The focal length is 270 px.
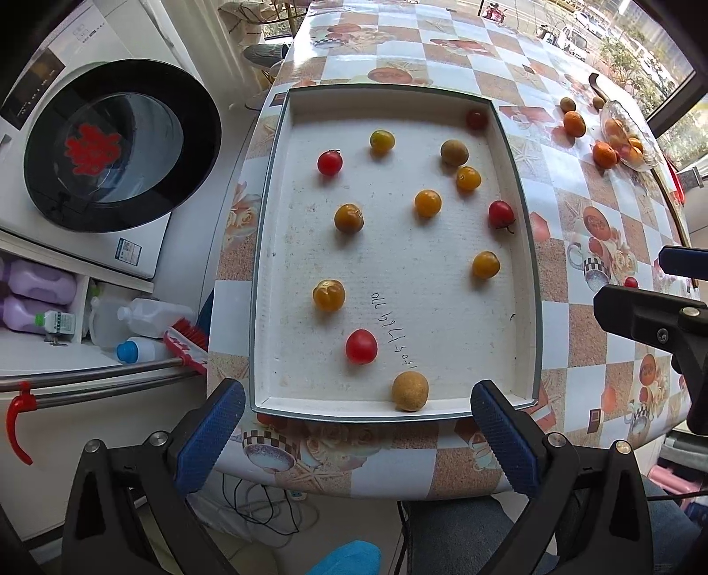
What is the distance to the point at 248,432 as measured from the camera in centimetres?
19.5

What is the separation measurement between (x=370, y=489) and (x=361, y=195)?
245 mm

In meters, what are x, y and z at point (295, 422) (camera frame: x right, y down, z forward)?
(-0.048, 0.094, 0.195)

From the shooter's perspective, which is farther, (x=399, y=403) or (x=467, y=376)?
(x=467, y=376)

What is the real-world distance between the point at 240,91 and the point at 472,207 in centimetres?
113.9

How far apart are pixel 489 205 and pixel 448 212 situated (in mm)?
44

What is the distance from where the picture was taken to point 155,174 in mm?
486

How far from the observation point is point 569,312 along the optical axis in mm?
203

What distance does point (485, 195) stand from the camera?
0.216 meters

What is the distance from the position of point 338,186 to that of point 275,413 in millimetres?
185

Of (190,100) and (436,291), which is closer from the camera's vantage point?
(436,291)

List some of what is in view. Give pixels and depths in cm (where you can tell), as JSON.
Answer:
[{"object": "yellow tomato", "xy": [328, 295], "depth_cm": 18.6}, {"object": "brown fruit", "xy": [410, 390], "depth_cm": 17.1}, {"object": "shallow white tray", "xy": [518, 248], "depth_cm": 19.7}, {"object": "white washing machine", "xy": [102, 146]}, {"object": "red tomato", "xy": [361, 346], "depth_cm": 18.3}]

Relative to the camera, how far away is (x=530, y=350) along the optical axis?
0.178 metres

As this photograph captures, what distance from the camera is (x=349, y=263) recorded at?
209 mm

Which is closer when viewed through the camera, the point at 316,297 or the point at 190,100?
the point at 316,297

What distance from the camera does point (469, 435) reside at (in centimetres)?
18.8

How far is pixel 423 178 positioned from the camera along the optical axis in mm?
218

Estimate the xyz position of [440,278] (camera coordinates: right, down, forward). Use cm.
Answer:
(6.5, -1.8, 20.6)
